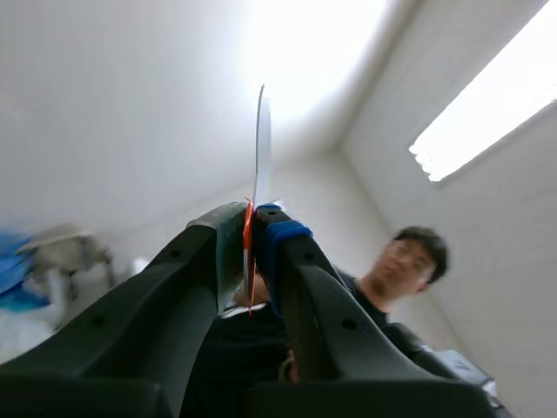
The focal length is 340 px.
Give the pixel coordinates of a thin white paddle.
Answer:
(262, 140)

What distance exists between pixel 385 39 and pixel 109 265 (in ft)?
7.40

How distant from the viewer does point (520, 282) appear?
1.76 m

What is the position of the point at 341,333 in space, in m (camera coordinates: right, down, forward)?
(0.011, 0.023, 0.063)

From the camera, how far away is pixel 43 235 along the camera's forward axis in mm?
1896

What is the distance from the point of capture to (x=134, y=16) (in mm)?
1060

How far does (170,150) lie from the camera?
1.78m

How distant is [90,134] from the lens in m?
1.41

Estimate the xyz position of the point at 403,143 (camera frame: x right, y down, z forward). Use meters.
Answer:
(0.738, -0.394, 2.100)

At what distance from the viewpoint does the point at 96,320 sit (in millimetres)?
62

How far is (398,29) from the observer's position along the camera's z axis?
175.0 centimetres

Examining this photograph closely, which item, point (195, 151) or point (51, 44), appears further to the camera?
point (195, 151)

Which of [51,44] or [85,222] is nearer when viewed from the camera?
[51,44]

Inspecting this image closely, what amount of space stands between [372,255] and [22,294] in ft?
7.41

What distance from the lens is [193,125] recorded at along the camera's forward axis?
168.9 cm

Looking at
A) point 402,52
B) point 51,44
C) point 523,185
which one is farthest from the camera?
point 402,52

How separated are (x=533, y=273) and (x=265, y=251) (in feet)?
6.62

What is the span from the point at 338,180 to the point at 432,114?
1.09 m
